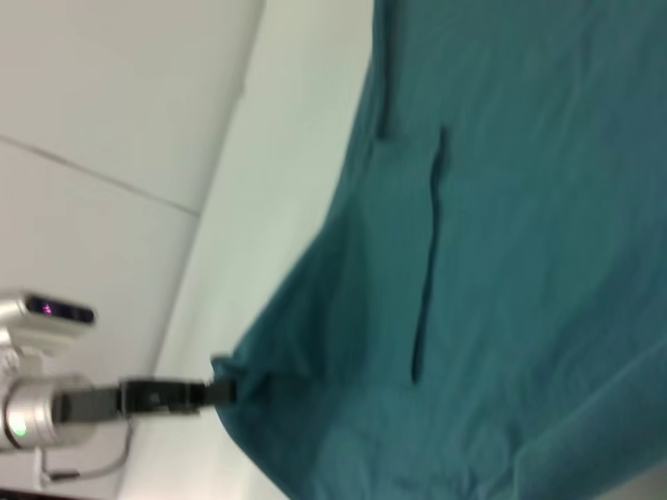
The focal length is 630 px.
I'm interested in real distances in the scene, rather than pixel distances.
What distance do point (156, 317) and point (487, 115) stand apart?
1.985 ft

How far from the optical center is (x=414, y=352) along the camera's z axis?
1.401 ft

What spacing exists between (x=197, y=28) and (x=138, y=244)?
30.9cm

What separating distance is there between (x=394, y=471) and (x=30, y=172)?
613 millimetres

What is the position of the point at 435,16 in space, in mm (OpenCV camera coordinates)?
(79, -196, 527)

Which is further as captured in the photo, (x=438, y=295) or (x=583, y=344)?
(x=438, y=295)

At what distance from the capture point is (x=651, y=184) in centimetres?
31.7

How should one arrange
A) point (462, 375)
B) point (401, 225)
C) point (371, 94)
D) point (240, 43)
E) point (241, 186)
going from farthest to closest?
point (240, 43) > point (241, 186) > point (371, 94) > point (401, 225) > point (462, 375)

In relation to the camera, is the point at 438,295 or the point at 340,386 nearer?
the point at 438,295

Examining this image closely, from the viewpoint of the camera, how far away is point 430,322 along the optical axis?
42.1 centimetres

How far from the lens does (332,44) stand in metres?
0.68

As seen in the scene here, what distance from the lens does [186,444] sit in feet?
2.32

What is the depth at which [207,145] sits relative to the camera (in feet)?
2.97

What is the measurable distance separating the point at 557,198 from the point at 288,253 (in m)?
0.32

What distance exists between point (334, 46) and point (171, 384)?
1.305 feet

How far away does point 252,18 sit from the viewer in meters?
0.92

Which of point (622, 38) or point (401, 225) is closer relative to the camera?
point (622, 38)

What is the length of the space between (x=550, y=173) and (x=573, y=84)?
0.183 feet

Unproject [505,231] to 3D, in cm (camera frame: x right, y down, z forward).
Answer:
(10.2, -1.2, 38.9)

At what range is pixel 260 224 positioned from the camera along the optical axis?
704mm

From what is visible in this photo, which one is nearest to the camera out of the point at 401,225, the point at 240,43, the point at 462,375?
the point at 462,375

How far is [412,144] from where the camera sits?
0.50 metres

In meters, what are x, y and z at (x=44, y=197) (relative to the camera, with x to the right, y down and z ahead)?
(-0.371, -0.069, 0.801)
